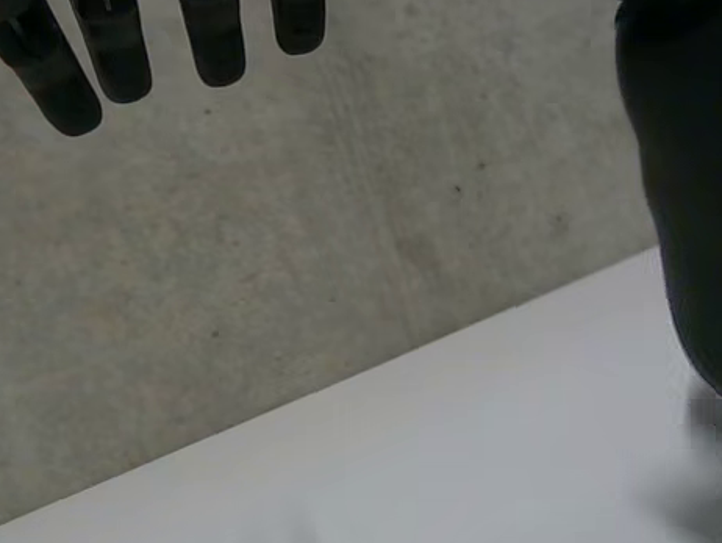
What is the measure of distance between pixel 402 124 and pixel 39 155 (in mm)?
373

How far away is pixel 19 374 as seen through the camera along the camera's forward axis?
57.7 cm

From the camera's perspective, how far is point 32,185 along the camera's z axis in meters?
0.569

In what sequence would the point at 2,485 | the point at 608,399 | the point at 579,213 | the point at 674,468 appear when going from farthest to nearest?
1. the point at 579,213
2. the point at 2,485
3. the point at 608,399
4. the point at 674,468

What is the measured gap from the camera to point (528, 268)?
737mm

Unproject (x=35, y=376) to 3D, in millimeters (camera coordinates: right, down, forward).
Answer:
(-323, 104, 582)

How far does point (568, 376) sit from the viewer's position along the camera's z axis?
1.635 feet

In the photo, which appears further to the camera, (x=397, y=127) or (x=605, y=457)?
(x=397, y=127)

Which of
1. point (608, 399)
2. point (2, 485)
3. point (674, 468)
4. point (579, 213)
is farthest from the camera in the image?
point (579, 213)

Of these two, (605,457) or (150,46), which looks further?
(150,46)

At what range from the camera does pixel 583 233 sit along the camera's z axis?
756 mm

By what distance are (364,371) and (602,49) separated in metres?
0.472

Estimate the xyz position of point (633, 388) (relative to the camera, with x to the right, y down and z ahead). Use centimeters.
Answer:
(19.2, 8.3, 44.5)

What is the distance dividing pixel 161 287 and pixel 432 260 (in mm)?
297

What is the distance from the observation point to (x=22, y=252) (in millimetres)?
571

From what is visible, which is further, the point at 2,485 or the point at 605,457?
the point at 2,485

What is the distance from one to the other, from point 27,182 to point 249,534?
1.290 ft

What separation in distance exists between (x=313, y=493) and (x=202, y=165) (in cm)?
34.6

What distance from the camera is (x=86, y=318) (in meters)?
0.593

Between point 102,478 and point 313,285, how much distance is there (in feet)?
0.965

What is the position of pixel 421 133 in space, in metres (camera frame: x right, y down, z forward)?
(0.065, -0.152, 0.686)

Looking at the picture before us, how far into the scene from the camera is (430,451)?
1.474 feet

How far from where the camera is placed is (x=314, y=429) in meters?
0.560
